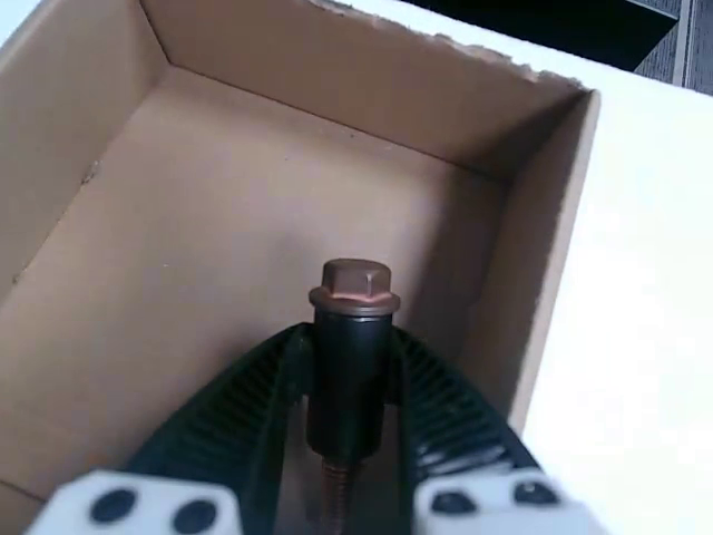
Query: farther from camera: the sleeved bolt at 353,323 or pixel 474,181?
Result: Pixel 474,181.
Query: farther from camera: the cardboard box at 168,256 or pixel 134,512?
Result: The cardboard box at 168,256.
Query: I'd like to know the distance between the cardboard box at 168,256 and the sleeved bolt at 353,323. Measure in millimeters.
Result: Straight line: 85 mm.
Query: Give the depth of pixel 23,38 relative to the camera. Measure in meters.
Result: Maybe 0.140 m.
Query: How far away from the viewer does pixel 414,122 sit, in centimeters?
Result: The depth is 18.0 cm.
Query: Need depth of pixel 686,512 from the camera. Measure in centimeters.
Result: The camera is 15.3 cm from pixel 686,512.
